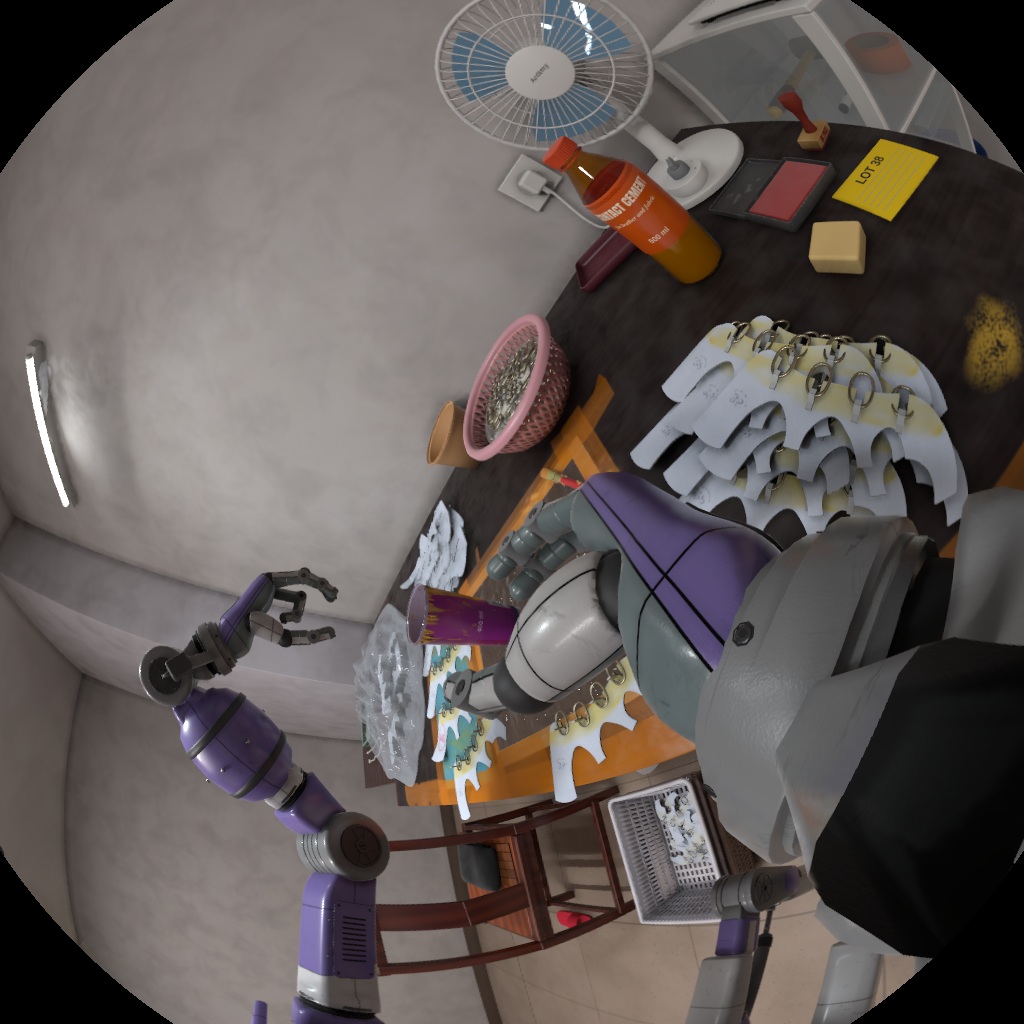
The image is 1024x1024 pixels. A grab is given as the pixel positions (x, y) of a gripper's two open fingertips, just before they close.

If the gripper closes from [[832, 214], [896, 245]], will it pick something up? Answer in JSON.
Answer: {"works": false, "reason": "slips"}

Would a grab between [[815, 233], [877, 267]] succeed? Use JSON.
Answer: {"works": true}

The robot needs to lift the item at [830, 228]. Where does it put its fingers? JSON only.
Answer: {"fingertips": [[803, 250], [883, 250]]}

